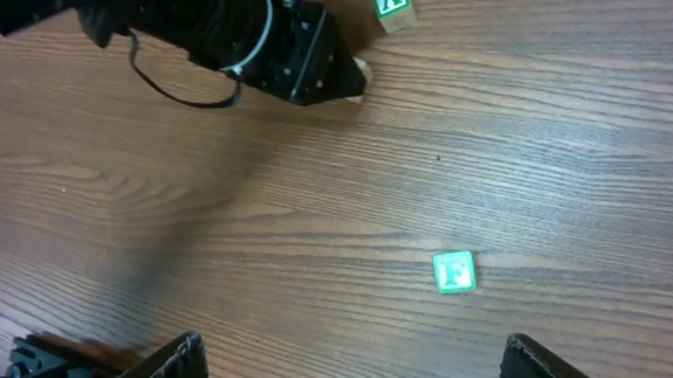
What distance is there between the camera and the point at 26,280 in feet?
1.792

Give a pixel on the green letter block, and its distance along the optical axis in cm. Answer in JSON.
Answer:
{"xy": [455, 271], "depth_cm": 33.7}

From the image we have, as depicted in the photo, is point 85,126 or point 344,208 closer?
point 344,208

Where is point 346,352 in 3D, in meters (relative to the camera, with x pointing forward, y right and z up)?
(0.393, 0.009, -0.145)

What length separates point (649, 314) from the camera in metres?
0.312

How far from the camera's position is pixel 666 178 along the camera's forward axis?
31.6cm

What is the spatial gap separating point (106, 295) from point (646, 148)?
0.539 m

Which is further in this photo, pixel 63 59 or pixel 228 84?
pixel 63 59

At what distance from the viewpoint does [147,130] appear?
49.9 cm

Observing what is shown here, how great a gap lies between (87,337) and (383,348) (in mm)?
343

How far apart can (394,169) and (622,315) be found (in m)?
0.209

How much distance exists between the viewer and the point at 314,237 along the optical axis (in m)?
0.415

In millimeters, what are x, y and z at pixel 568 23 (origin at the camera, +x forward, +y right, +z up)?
(352, 187, 133)

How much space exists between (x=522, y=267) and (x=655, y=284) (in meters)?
0.091

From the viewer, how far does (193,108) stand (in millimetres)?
480

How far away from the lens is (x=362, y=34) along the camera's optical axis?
16.41 inches

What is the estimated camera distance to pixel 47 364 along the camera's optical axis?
1.568 feet

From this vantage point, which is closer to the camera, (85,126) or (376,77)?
(376,77)
